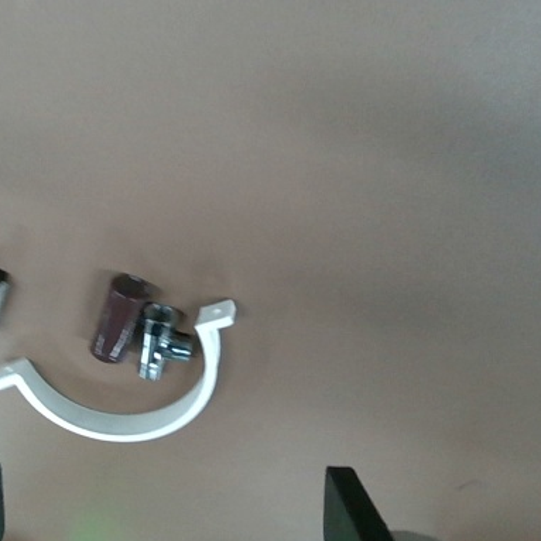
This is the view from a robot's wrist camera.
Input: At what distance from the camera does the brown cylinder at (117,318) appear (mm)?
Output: 382 mm
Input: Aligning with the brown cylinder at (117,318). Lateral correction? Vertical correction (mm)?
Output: 46 mm left and 22 mm up
